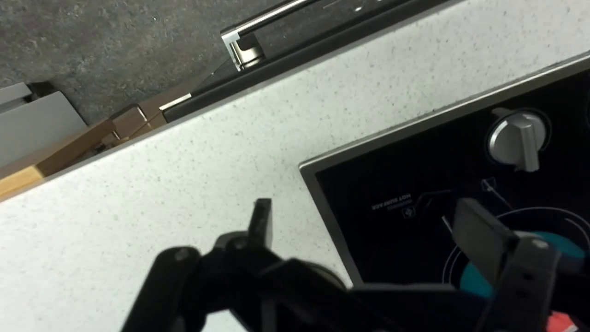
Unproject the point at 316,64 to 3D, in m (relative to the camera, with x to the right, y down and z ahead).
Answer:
(0.015, -0.072, 0.240)

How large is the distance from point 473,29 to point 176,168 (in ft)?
0.796

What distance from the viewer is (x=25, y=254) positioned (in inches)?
12.57

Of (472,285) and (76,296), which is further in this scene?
(76,296)

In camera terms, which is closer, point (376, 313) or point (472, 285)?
point (376, 313)

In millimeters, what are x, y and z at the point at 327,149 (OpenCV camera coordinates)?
(26, -14, 271)

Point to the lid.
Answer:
[326, 273]

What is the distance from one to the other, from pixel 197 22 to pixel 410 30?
0.992 m

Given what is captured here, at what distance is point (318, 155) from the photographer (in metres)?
0.274

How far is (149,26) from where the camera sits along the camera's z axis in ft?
3.545

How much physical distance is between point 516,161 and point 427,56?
11.2 cm

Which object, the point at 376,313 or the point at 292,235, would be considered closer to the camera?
the point at 376,313

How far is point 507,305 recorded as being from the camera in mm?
78

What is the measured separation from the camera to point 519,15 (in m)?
0.225

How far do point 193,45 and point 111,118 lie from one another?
0.656 metres

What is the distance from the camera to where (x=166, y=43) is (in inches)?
43.34

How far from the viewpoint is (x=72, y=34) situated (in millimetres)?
1103

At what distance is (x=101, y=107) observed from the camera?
121.7 centimetres
